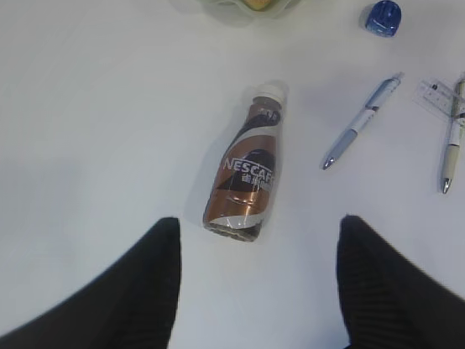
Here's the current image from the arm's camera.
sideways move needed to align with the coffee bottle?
Left 0.9 cm

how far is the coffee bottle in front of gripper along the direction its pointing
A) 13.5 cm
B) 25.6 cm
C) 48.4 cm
B

